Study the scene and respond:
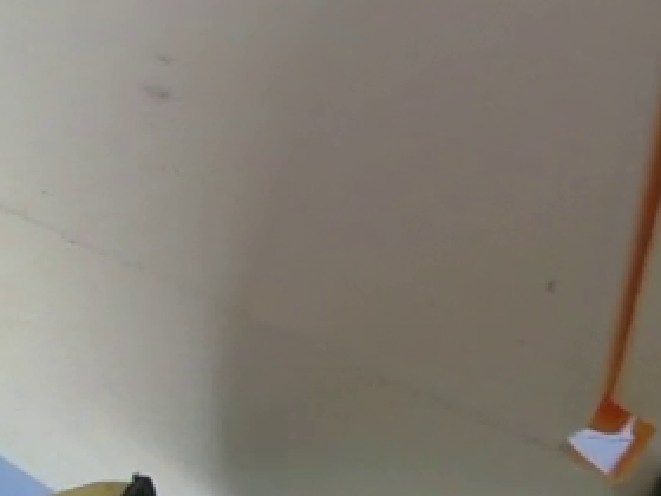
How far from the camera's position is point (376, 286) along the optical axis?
88 mm

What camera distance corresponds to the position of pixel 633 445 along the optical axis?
3.29 inches

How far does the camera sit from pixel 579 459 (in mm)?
85

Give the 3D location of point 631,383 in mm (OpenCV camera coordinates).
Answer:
(26, 12, 81)

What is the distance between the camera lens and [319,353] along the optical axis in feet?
0.313

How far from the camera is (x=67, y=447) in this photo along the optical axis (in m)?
0.130

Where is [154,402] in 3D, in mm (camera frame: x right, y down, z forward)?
(-21, 18, 114)

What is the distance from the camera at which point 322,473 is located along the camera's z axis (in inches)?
4.05

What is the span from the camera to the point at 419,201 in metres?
0.082

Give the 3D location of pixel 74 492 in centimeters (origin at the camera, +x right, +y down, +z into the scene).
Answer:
(-2.4, 2.3, 9.0)

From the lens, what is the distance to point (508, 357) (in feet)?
0.275

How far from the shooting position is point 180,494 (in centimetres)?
11.9
